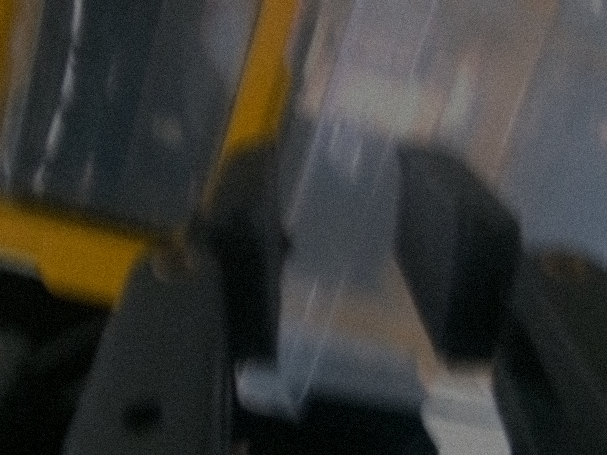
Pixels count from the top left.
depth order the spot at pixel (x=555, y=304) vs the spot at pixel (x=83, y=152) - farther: the spot at pixel (x=83, y=152)
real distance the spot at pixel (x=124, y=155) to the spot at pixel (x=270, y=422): 1252 mm
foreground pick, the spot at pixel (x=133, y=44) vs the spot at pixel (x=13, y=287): the spot at pixel (x=133, y=44)
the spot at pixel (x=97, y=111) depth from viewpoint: 200 mm
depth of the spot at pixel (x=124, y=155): 204 mm
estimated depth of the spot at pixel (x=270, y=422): 1338 mm
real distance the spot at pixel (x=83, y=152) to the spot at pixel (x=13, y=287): 1112 mm
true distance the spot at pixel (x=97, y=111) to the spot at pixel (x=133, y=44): 29 mm
